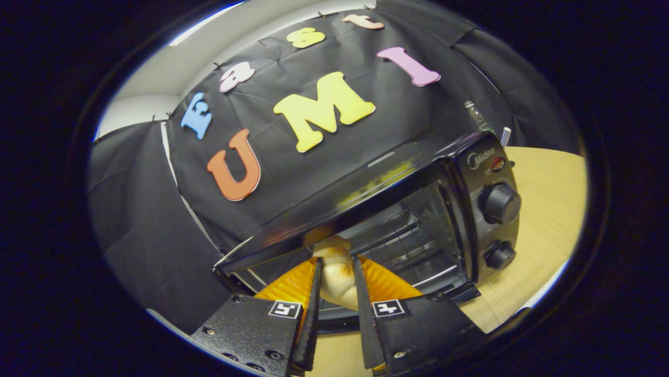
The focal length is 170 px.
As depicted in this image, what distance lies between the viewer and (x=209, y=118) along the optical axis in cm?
63.4

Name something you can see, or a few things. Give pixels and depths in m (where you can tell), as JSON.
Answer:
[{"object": "open oven", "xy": [418, 209]}, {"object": "bun", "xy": [334, 264], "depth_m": 0.128}]

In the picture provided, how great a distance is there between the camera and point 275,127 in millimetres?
620

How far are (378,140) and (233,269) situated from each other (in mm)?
591

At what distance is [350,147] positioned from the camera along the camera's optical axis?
0.589m

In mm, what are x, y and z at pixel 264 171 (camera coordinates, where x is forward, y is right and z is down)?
(642, -290, -95)

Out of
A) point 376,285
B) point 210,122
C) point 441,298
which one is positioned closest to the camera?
point 441,298

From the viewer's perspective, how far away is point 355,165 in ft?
1.959

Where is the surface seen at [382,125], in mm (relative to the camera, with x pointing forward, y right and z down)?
(555, 175, -277)

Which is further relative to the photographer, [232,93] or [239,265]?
[232,93]

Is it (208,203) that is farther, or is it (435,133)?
(208,203)

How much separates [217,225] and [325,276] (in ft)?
2.647

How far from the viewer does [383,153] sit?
22.57 inches

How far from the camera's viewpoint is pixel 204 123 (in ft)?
2.093

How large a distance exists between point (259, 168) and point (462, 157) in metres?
0.690

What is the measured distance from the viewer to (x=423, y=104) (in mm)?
505

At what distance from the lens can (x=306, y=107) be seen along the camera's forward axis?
0.594 metres
